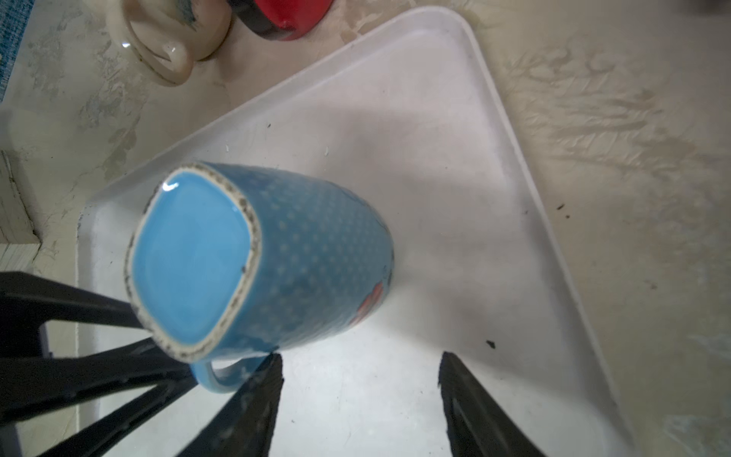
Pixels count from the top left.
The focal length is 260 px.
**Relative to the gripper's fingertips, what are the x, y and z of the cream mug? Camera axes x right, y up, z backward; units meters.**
[-0.140, 0.189, -0.101]

